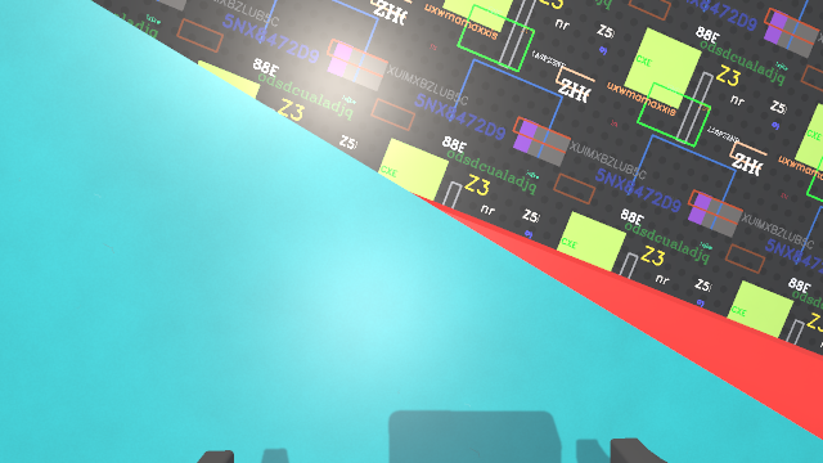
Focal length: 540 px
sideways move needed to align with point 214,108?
Maybe 7.1 centimetres to the left.

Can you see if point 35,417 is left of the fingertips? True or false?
True

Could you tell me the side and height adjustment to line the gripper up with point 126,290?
You'd go 10.3 centimetres to the left and 3.9 centimetres up.

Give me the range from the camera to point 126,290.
The depth is 18.8 centimetres.

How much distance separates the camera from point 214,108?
Somewhere near 18.6 centimetres.

